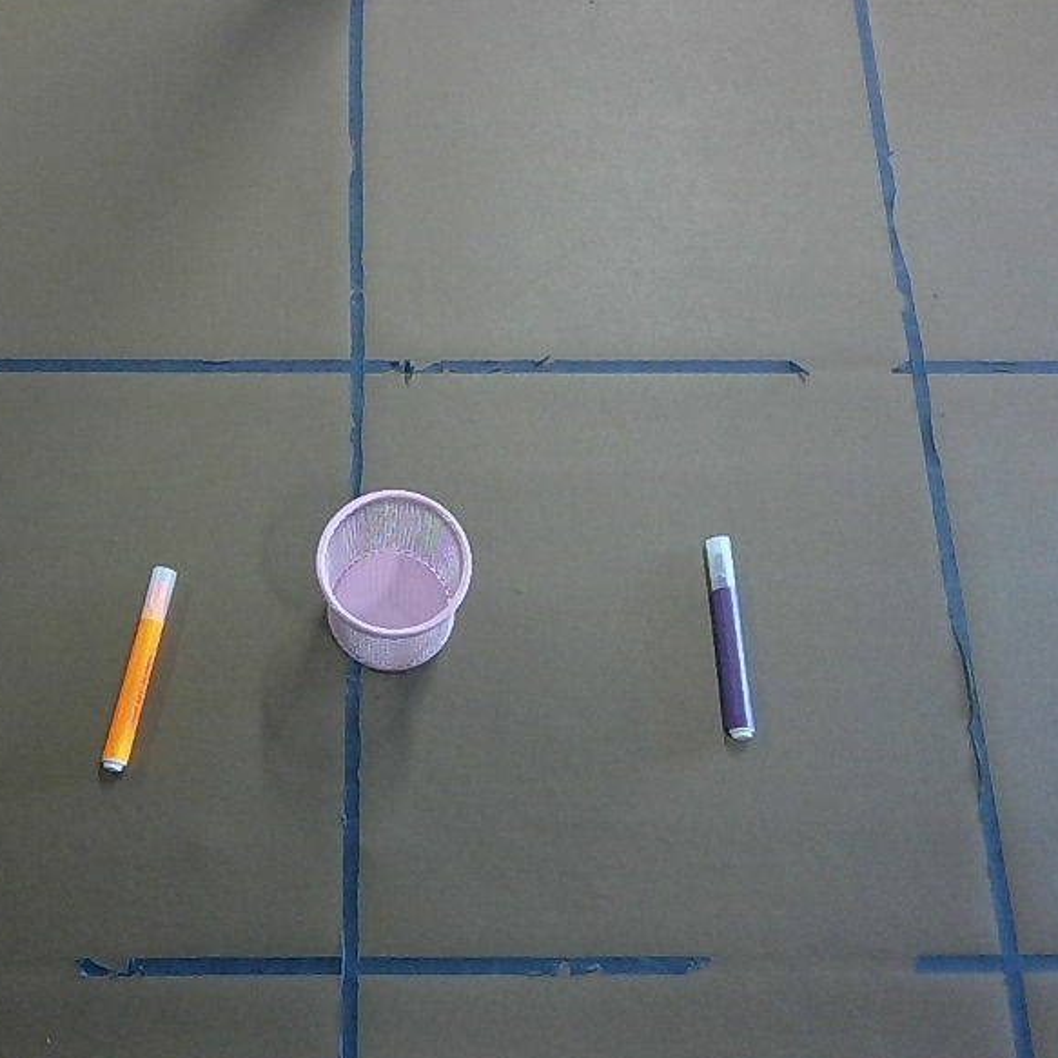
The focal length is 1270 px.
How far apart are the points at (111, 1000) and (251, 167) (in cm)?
58.8
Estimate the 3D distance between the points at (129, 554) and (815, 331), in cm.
51.1
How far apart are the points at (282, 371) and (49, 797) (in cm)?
32.7
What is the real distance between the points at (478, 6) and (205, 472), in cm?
45.3
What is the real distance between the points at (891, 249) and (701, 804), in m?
0.44
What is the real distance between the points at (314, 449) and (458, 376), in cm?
11.5
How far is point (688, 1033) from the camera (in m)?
0.75
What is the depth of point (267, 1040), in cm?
74.0
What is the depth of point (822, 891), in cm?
77.7
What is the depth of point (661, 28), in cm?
100.8
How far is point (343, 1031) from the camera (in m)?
0.74
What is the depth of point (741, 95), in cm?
98.5
